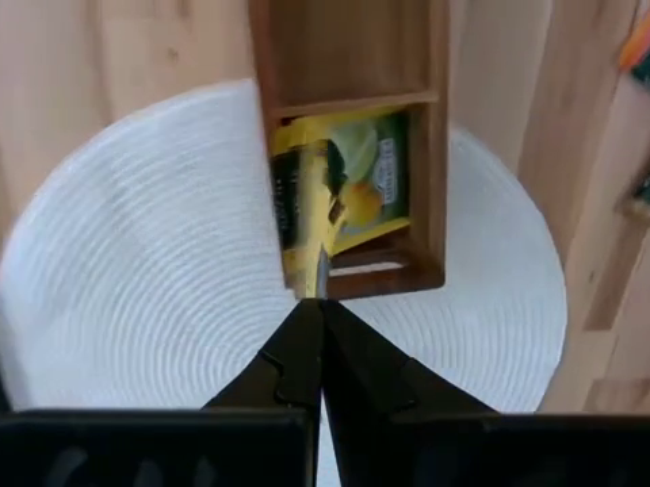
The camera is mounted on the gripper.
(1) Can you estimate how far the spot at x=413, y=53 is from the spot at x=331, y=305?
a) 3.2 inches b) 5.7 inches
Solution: b)
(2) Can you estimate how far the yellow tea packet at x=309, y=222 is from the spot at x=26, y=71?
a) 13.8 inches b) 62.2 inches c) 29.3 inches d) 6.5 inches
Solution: d)
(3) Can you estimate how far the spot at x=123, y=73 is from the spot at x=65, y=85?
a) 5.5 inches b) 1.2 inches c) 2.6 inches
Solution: b)
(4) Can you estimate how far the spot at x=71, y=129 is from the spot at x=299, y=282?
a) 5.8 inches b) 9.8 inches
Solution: a)
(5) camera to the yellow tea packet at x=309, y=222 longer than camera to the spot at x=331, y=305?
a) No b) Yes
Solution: b)
